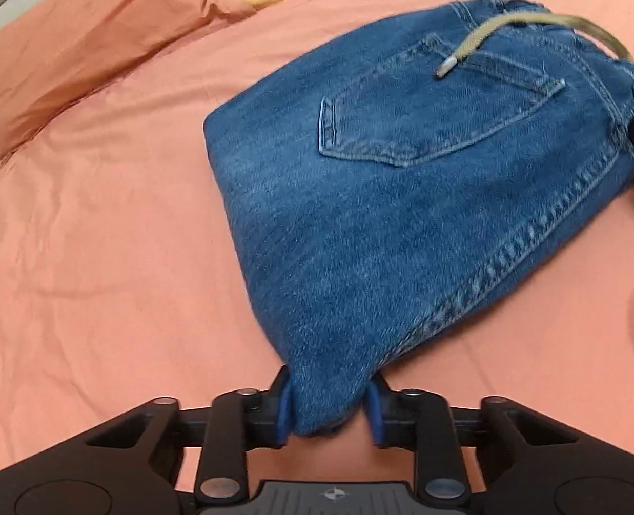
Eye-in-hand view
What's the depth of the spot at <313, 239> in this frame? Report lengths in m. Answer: 0.179 m
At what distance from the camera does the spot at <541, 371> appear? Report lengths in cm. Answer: 14.0 cm
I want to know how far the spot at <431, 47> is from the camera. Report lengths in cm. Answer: 23.7 cm
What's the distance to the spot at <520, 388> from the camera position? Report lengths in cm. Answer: 13.9 cm
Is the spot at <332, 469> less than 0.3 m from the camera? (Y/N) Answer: Y
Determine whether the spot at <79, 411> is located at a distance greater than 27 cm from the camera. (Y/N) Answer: N
